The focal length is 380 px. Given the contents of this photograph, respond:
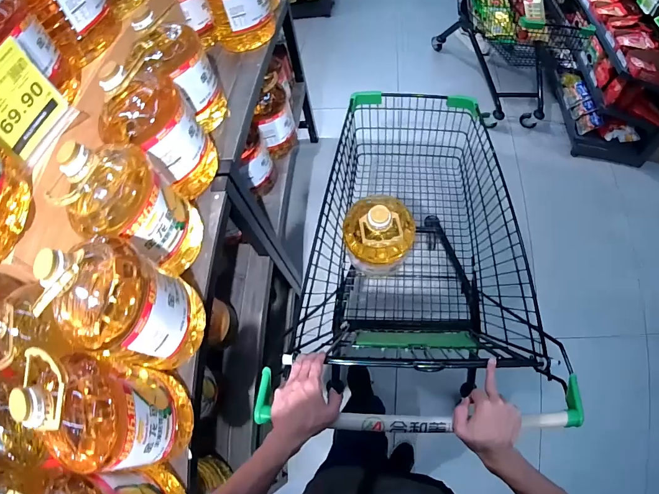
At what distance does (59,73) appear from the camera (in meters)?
0.548

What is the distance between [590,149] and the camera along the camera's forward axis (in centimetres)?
165.8

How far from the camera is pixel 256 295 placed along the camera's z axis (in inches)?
44.10

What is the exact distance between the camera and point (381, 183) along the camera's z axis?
1208mm

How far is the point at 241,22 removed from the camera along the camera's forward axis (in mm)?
907

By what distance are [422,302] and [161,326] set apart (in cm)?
77.9

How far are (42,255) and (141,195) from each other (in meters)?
0.203

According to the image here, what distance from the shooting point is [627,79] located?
1.235 metres

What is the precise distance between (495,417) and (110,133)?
0.785m

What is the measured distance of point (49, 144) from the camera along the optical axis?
0.542 m

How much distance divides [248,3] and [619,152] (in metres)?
1.993

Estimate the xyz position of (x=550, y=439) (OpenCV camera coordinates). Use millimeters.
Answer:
(916, 798, 1250)

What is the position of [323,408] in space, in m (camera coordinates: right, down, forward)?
(-0.012, 0.229, 0.509)

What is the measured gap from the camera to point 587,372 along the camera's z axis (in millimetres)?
1312

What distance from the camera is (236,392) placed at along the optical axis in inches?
39.56

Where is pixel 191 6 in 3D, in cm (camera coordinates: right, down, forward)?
(-41.4, -70.4, 89.9)

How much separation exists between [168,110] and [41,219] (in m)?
0.298
